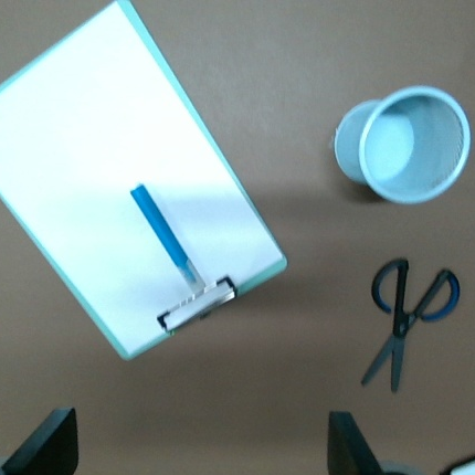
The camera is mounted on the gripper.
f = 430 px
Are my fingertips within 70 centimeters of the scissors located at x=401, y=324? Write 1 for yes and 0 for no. 1
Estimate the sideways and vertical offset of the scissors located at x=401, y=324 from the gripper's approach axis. right by 20.5 centimeters; down by 4.3 centimeters
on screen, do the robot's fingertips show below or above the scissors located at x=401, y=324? below
